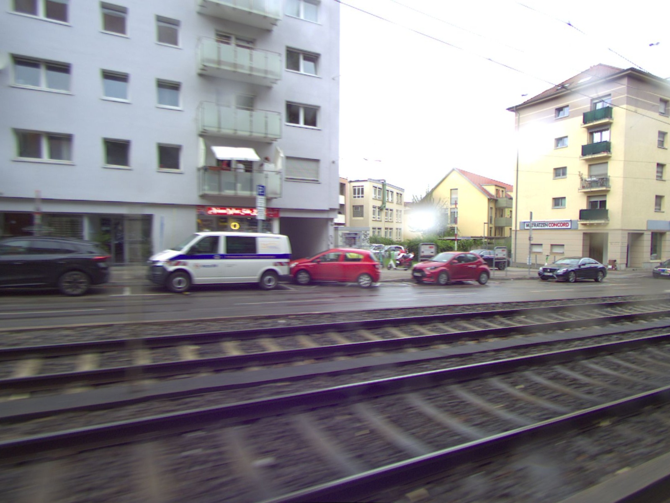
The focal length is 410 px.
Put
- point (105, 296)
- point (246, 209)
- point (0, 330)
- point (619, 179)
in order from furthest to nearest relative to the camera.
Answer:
point (619, 179)
point (246, 209)
point (105, 296)
point (0, 330)

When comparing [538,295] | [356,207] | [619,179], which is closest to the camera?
[538,295]

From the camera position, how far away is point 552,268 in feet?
74.7

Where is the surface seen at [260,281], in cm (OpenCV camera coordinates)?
(-261, 99, 1458)

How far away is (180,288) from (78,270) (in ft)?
9.28

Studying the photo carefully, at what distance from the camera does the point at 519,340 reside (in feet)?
22.8

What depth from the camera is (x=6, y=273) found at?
444 inches

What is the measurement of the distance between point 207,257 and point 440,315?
316 inches

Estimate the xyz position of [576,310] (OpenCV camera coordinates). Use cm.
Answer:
(671, 157, 1126)

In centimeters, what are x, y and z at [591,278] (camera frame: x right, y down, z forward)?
(1514, 153, 2397)

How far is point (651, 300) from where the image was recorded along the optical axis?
13607 mm

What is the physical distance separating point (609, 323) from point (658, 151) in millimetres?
37232

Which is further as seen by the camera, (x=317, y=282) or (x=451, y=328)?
(x=317, y=282)

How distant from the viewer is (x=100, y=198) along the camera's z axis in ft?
58.2

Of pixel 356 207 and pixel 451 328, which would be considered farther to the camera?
pixel 356 207

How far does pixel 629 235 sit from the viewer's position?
36752 mm

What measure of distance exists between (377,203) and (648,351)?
6114cm

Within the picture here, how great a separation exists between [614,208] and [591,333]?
3305cm

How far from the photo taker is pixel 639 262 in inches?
1424

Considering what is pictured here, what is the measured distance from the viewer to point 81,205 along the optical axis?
17.7m

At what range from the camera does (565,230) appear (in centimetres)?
3838

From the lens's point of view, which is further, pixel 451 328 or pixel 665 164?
pixel 665 164

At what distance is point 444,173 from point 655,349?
57.3m
